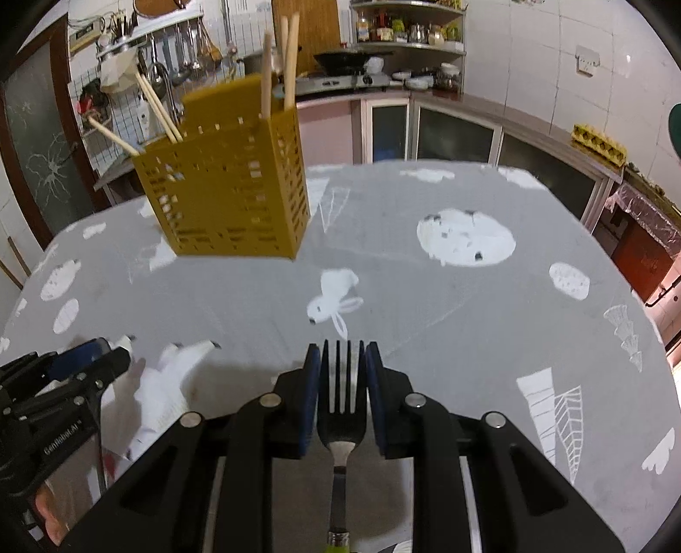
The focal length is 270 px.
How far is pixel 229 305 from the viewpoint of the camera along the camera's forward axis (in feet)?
0.689

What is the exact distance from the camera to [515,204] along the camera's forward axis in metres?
0.298

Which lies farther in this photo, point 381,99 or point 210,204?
point 381,99

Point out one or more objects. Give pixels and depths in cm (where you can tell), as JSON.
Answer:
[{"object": "fork", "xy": [343, 399]}, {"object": "stove", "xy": [349, 79], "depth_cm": 101.7}]

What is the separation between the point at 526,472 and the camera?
1.65 inches

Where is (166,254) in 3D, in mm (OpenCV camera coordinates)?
(-206, -27, 267)

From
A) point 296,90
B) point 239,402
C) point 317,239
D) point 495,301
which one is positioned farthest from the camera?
point 296,90

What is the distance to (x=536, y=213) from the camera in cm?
28.6

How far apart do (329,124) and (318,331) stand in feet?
3.917

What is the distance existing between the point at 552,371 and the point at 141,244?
46.5 centimetres

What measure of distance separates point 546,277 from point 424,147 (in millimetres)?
1342

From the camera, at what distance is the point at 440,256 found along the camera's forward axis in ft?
0.769

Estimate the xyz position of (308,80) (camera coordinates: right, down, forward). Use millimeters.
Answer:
(-143, -864, 934)

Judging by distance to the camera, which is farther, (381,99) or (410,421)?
(381,99)

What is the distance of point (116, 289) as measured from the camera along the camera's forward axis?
23.1 cm

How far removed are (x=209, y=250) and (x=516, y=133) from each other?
1.149 m

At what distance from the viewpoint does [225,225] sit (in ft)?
0.749

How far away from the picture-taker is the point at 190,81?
0.952 metres
